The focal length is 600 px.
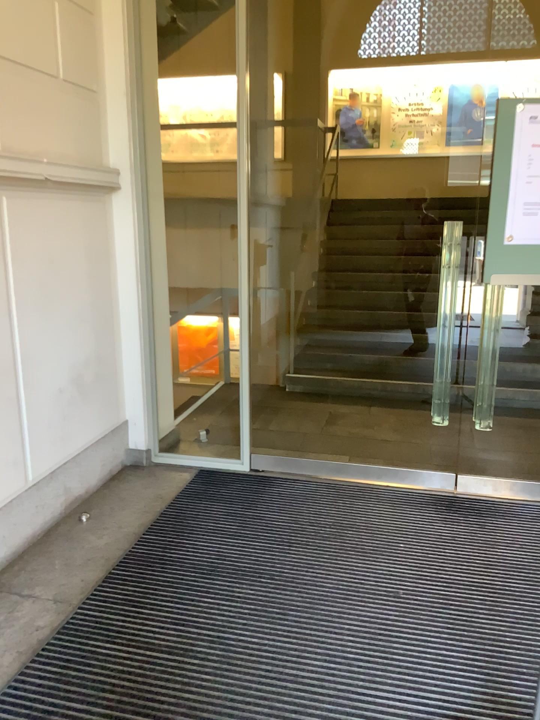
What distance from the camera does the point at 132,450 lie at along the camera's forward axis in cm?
386

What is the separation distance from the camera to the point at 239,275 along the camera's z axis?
3482mm

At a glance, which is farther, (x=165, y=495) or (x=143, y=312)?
(x=143, y=312)

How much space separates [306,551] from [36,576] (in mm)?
1217

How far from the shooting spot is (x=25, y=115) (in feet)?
8.84

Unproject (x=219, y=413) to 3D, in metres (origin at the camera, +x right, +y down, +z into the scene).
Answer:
(-0.40, 0.50, 4.91)

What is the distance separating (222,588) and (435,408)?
1.59m

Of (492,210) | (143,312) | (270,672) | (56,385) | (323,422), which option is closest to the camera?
(492,210)

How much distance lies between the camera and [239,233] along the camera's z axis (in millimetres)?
3422

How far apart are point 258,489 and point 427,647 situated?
4.82 feet

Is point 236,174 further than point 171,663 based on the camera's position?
Yes

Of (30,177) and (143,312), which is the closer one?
(30,177)

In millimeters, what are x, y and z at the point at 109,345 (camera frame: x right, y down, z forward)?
(-962, -37, 3646)

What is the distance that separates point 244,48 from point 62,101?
104 cm

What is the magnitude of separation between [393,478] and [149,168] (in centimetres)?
238

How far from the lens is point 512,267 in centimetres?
136

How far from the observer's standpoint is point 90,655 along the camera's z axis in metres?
2.18

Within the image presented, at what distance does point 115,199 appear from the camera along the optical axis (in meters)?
3.56

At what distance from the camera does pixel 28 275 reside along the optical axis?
2.77 meters

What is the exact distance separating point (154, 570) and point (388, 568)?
3.43 feet

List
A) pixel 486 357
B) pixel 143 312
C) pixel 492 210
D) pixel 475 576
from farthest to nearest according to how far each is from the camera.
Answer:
pixel 143 312, pixel 486 357, pixel 475 576, pixel 492 210

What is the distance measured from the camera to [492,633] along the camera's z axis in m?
2.30

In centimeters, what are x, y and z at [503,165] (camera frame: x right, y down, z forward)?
(51, -40, 131)
